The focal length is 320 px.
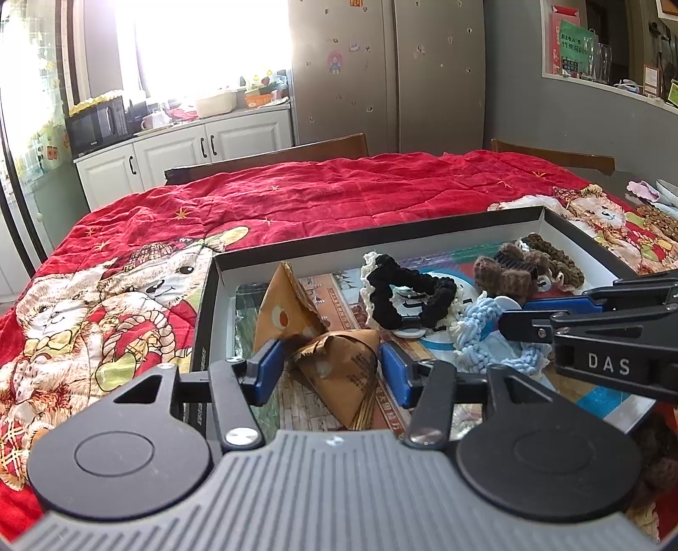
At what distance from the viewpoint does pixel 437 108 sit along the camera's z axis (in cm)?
126.5

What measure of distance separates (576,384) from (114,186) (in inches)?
82.14

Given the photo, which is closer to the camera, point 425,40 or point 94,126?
point 425,40

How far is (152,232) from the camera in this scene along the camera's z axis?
1.168ft

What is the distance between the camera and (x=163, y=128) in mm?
1418

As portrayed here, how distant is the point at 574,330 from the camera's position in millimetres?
105

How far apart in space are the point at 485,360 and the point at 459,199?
273mm

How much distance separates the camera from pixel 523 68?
3.310 feet

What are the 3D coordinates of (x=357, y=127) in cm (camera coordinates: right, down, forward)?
(9.1, -61.5, 127.1)

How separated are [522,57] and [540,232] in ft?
4.29

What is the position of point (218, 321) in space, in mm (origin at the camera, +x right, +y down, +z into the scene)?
(-77, 34, 197)

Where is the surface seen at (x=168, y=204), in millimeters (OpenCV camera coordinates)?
(-246, -96, 411)

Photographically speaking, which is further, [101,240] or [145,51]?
[145,51]

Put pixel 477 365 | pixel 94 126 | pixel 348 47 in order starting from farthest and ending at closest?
1. pixel 94 126
2. pixel 348 47
3. pixel 477 365

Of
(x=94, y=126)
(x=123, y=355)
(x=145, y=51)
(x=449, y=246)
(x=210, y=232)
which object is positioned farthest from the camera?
(x=145, y=51)

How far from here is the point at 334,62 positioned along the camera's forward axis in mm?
1099

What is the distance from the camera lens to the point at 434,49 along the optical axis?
1.11 meters

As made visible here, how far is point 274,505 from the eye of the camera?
4.1 centimetres

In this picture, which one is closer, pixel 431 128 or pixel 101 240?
pixel 101 240

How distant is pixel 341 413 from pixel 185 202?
37.8 cm

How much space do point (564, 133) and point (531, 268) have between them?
1.18 m

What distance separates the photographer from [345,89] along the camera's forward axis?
1173 millimetres

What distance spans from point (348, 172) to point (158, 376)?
0.44 metres
